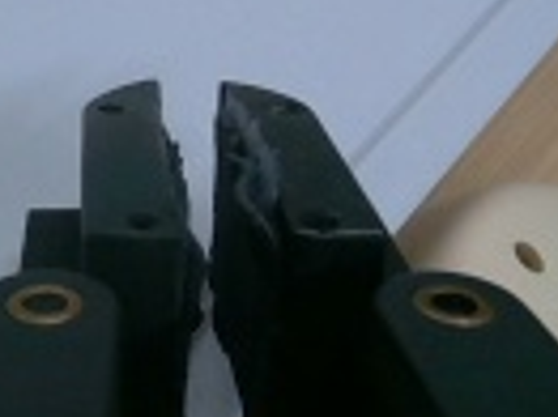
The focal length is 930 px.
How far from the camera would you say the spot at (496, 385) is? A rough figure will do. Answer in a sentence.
In this image, the depth of the spot at (496, 385) is roughly 3 in.
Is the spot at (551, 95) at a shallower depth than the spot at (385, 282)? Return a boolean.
False
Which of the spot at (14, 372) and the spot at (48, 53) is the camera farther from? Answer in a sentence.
Seen from the camera, of the spot at (14, 372) and the spot at (48, 53) the further one is the spot at (48, 53).
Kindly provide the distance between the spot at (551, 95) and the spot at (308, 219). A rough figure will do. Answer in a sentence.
The Euclidean distance from the spot at (551, 95) to the spot at (308, 219) measures 13 in.
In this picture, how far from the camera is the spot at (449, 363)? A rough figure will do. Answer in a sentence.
Along the camera's viewing axis, the spot at (449, 363) is 3 in out.
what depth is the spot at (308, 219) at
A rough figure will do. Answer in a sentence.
Looking through the camera, the spot at (308, 219) is about 3 in away.
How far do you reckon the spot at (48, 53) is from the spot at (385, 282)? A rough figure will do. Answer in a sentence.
The distance separating the spot at (48, 53) and the spot at (385, 282) is roughly 2 in.
